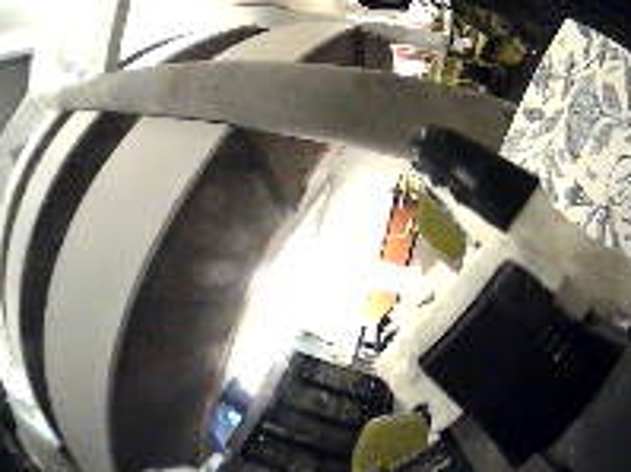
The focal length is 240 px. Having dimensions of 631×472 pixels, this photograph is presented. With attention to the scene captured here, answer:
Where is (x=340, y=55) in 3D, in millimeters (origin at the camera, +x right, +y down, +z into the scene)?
(349, -2849, 3146)

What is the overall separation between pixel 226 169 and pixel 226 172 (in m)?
0.030

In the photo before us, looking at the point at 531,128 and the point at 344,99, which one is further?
the point at 344,99

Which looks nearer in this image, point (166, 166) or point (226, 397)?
point (166, 166)

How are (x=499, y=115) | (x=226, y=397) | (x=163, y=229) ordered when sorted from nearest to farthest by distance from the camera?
(x=499, y=115) → (x=163, y=229) → (x=226, y=397)

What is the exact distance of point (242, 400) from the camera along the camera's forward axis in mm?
3544

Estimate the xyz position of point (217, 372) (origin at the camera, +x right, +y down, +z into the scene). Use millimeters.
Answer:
(-1378, 1926, 3085)

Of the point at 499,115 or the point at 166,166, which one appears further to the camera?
the point at 166,166

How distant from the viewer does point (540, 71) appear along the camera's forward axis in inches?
10.69

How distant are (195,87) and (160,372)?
8.924ft

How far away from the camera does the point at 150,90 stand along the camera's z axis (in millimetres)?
2016

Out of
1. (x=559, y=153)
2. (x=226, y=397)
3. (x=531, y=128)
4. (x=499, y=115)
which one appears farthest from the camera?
(x=226, y=397)

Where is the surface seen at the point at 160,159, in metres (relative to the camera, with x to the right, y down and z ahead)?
(-1.414, -0.625, 1.903)

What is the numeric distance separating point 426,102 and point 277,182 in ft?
6.228

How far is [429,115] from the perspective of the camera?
4.281 ft

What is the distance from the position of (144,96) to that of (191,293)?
2.160 metres

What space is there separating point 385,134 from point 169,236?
1764mm

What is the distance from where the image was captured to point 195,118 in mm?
2007

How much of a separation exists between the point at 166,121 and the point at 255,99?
1156mm

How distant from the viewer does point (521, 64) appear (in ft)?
4.397

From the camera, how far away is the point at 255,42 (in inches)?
112.65

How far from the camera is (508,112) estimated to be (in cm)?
110.7

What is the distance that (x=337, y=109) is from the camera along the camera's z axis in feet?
4.932
